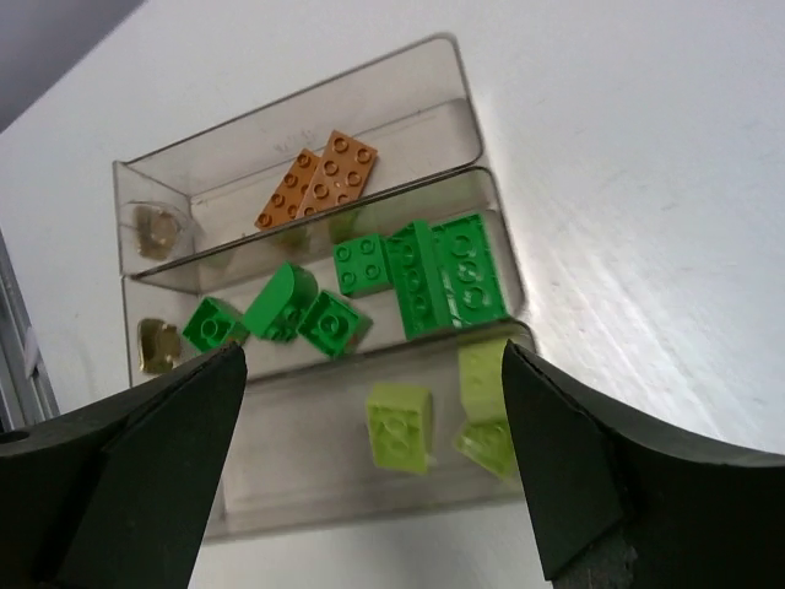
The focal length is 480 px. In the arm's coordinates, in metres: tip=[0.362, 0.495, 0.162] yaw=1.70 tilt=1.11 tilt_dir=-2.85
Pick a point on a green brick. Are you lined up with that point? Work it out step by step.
Green brick: at (399, 408)
Going straight down, the gripper lands at: (458, 375)
Error right in the image ≈ -0.027 m
Error up in the image ≈ -0.019 m
Image right, in the arm's axes = (cos(yaw), sin(yaw)) = (cos(1.70), sin(1.70)) = (-0.129, 0.992)
Image up, in the arm's axes = (-sin(yaw), cos(yaw)) = (-0.992, -0.129)
Move = error right × image right + error up × image up = -0.027 × (-0.129, 0.992) + (-0.019) × (-0.992, -0.129) = (0.022, -0.024) m
Goal = tip + move = (0.362, 0.495) + (0.022, -0.024) = (0.384, 0.471) m
Distance to move = √(0.022² + (-0.024)²) = 0.033 m
Lined up (within 0.02 m)? 0.033 ≥ 0.02, so no
